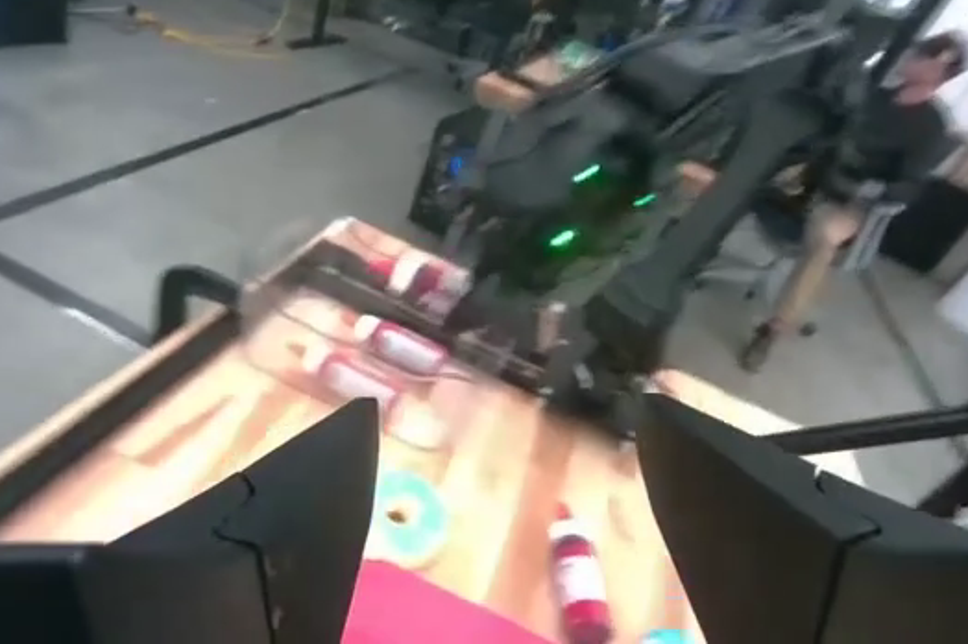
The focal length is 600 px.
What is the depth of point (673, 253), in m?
0.589
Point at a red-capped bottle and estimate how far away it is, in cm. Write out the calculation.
Position in the image: (579, 580)
Opposite edges: (555, 579), (600, 570)
Span in pixels = √((600 - 555)² + (579 - 570)²) = 46 px
Actual span ≈ 3.7 cm
Distance from the camera = focal length · actual span / span in pixels = 600 · 3.7 / 46 = 48.3 cm
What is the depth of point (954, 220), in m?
3.770
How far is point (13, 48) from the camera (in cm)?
297.6
